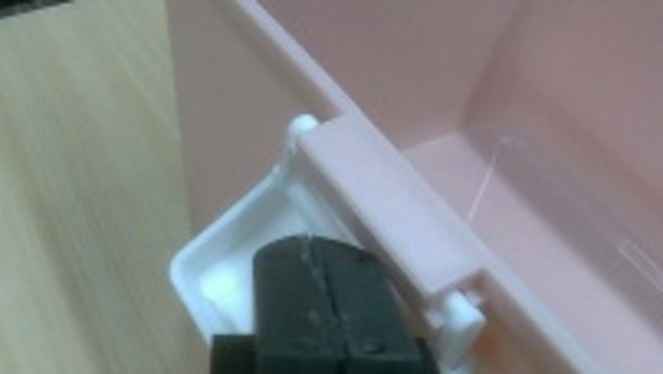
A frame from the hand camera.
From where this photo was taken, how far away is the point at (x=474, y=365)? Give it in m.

About 0.081 m

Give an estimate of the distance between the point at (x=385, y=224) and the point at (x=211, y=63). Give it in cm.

About 6.9 cm

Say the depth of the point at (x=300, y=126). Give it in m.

About 0.098 m

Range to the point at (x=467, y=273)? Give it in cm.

About 8.9 cm

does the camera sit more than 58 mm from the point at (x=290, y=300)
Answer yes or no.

Yes

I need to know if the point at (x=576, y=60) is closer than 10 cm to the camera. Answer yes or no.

No

